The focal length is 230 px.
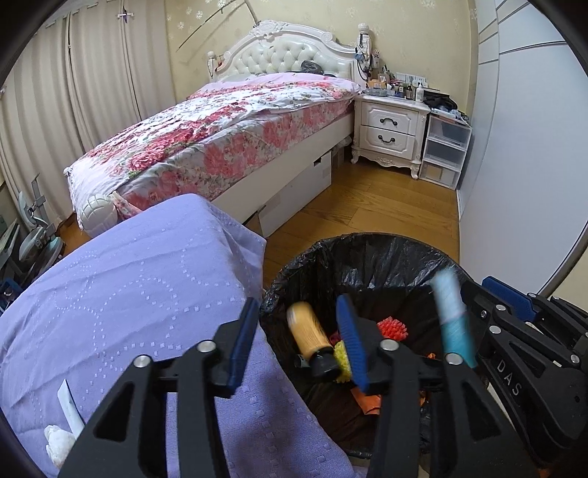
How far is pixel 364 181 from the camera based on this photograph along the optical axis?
4.843ft

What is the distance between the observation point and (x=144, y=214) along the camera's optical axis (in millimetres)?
255

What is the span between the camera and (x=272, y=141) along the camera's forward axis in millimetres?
809

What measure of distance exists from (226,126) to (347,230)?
0.766 m

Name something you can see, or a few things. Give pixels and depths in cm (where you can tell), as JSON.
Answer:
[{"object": "purple quilted cover", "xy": [129, 294], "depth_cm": 16.0}, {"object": "black cap", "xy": [325, 364]}, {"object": "white nightstand", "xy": [390, 129], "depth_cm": 132.3}, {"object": "teal tube", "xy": [450, 316]}, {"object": "black bag", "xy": [368, 245], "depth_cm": 30.1}, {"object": "red spiky ball", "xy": [392, 327], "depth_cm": 25.8}]

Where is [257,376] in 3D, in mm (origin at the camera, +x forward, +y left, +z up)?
(114, 23, -75)

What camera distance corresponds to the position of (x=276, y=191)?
0.971 metres

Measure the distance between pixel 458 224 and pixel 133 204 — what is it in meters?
1.529

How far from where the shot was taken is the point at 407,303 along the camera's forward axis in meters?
0.272

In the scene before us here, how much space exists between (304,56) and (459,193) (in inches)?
68.20

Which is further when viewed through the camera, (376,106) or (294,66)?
(294,66)

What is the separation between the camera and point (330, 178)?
1422 millimetres

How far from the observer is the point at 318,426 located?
0.095m

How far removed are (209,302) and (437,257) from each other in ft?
0.903

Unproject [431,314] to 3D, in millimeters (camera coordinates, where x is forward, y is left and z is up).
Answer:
(252, -179, -89)

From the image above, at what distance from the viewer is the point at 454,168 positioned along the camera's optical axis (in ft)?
4.188

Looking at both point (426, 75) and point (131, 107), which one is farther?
point (131, 107)

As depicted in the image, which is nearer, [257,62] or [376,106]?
[376,106]
